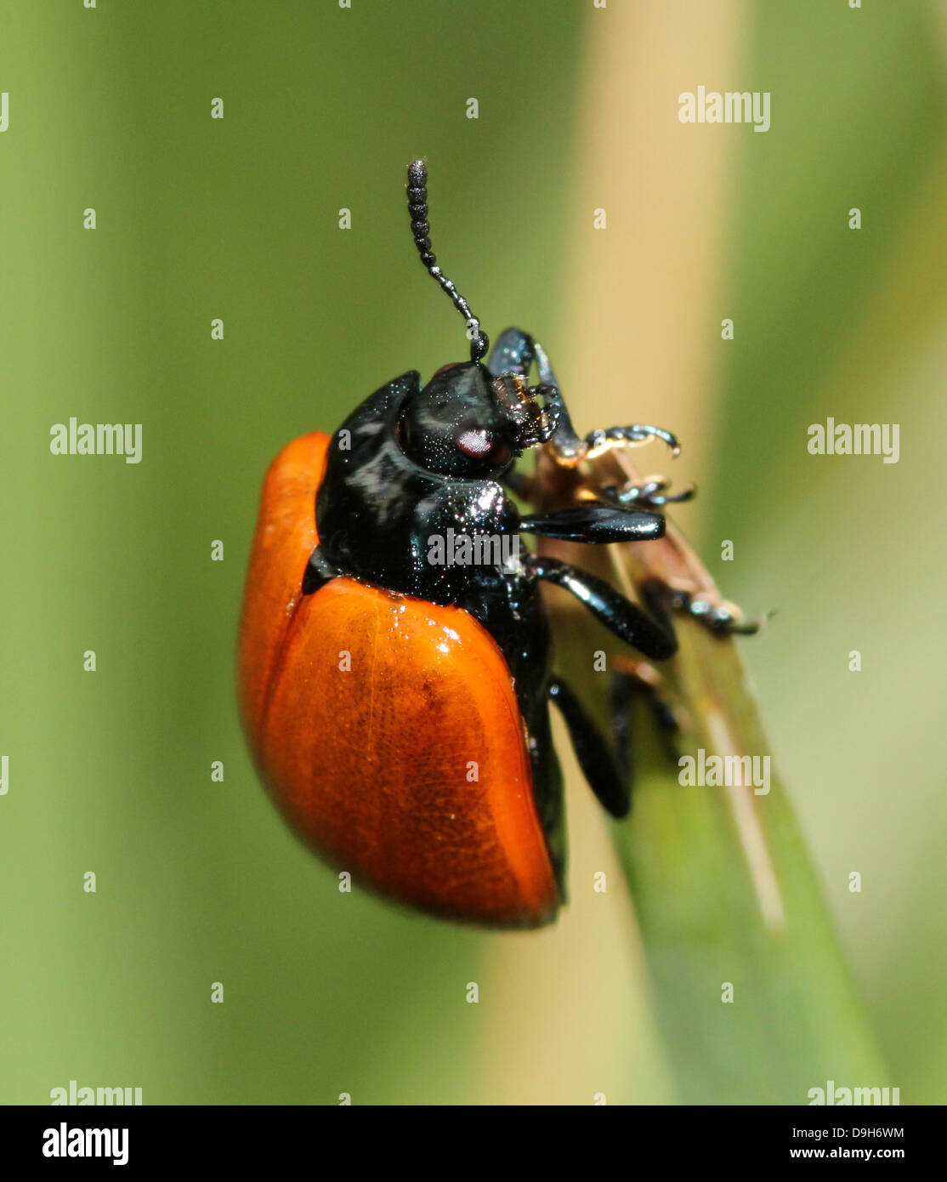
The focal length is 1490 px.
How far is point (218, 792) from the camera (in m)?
0.022
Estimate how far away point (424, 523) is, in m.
0.022
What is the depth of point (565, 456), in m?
0.021
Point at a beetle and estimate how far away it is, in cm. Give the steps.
Pixel: (434, 633)
Edge pixels: (422, 167), (422, 906)
Span in pixels = 906 − 167 = 739 px
True span ≈ 1.1 cm
Depth = focal length × true span ÷ span in pixels = 1490 × 1.1 ÷ 739 = 2.2 cm
